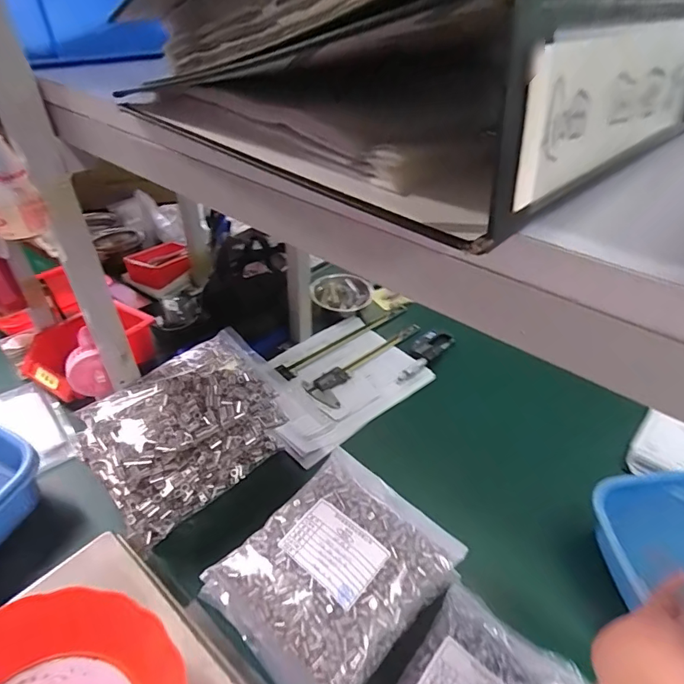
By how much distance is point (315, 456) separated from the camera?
66.1 cm

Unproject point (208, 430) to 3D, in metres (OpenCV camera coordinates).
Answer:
(-0.163, 0.108, 0.542)

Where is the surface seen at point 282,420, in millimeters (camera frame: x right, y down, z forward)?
(-81, 106, 603)

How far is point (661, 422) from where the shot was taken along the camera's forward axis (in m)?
0.709

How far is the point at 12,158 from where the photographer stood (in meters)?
0.427

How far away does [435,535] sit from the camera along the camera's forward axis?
489 millimetres

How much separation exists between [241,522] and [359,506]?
194 mm

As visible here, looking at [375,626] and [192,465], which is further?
[192,465]

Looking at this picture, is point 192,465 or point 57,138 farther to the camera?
point 192,465

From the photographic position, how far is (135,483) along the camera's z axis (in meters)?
0.503

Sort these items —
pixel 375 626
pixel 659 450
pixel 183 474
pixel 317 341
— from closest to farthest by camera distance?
pixel 375 626 < pixel 183 474 < pixel 659 450 < pixel 317 341

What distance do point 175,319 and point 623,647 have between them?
2.426ft

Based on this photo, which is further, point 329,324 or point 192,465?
point 329,324

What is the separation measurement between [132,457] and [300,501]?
0.197m

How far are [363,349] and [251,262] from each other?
28.7 centimetres

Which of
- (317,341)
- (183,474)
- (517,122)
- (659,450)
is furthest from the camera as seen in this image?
(317,341)

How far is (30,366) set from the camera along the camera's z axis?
75.6 cm

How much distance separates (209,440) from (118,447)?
0.101 m

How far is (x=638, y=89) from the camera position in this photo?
196 millimetres

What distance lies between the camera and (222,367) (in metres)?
0.601

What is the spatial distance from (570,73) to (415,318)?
0.792 meters

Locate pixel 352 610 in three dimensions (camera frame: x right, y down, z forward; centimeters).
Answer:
(0.9, 25.5, 42.4)

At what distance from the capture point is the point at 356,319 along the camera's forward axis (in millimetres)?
927
